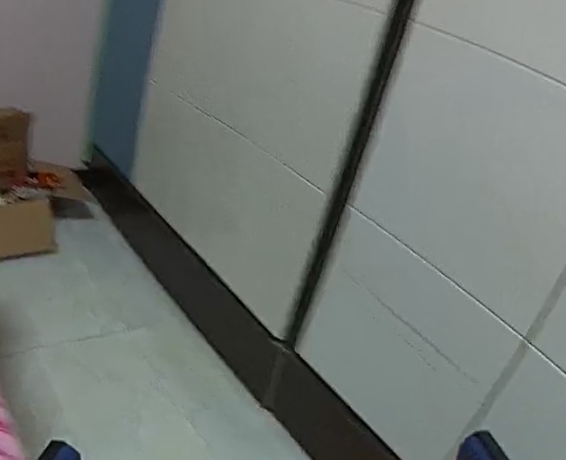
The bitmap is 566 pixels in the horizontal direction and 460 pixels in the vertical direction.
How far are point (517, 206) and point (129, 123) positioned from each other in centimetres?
115.4

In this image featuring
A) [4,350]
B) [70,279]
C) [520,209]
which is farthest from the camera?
[70,279]

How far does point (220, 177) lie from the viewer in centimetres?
116.1

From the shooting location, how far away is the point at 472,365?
717mm

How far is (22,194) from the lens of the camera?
138.8cm

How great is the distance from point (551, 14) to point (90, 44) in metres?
1.439

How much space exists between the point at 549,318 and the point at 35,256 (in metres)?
1.310

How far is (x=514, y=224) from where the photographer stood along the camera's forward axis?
656 millimetres

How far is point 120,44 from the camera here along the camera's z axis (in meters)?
1.505

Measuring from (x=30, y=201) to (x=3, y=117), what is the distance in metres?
0.250

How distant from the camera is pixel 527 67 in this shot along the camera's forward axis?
61.9 cm

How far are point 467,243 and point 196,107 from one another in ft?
2.415

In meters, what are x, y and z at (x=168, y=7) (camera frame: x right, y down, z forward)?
(-0.285, -0.575, 1.270)

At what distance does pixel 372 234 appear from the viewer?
84.8 cm

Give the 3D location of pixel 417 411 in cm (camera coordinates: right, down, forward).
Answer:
(21.6, 28.3, 79.7)

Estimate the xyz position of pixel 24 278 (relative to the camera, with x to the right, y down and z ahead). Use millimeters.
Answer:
(-687, 115, 1314)

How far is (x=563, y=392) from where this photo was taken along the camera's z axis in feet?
1.985

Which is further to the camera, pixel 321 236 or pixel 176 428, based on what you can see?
pixel 176 428

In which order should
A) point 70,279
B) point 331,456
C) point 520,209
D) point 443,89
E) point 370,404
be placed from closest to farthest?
point 520,209, point 443,89, point 370,404, point 331,456, point 70,279

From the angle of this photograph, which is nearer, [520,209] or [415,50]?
[520,209]

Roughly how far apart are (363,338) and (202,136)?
1.956 ft

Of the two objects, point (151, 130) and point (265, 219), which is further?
point (151, 130)

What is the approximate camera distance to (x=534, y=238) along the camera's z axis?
25.04 inches
